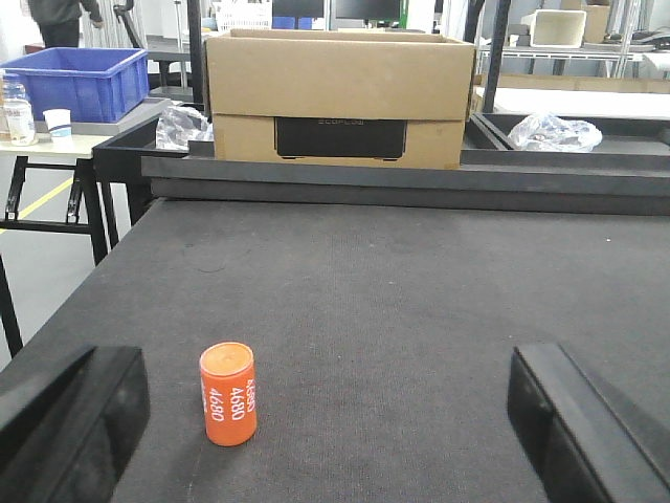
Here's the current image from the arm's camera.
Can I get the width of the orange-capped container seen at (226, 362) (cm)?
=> 4.3
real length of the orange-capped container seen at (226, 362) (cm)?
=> 9.0
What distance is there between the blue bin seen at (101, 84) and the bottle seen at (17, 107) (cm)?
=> 23.3
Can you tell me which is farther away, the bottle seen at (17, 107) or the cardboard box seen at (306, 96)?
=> bottle
